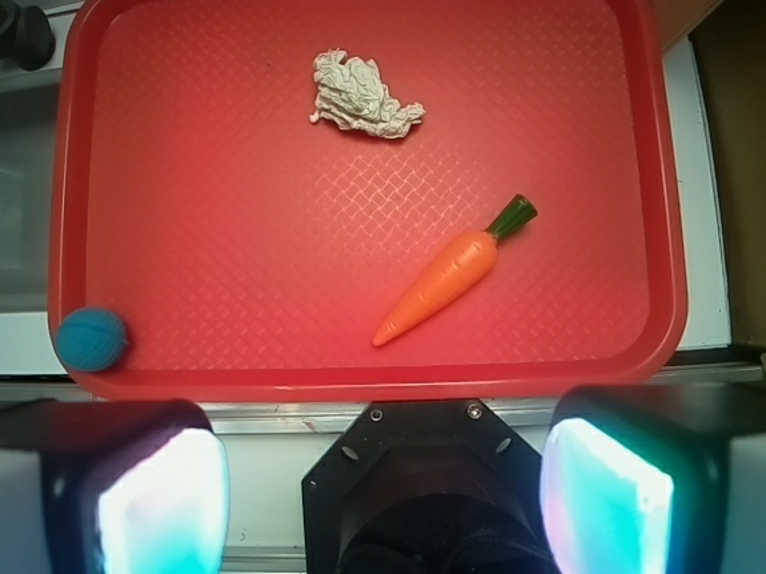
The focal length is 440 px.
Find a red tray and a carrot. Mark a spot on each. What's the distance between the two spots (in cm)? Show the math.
Red tray: at (229, 277), depth ≈ 28.5 cm
Carrot: at (450, 277), depth ≈ 26.7 cm
Difference across the image ≈ 14.0 cm
Depth difference = 28.5 - 26.7 = 1.8 cm
Total distance = √(difference across the image² + depth difference²) = √(14.0² + 1.8²) = 14.1 cm
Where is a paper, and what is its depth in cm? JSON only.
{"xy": [364, 99], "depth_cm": 28.0}
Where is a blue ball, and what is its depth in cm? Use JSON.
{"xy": [92, 338], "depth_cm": 26.1}
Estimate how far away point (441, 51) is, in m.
0.29
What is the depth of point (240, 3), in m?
0.30
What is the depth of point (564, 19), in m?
0.29
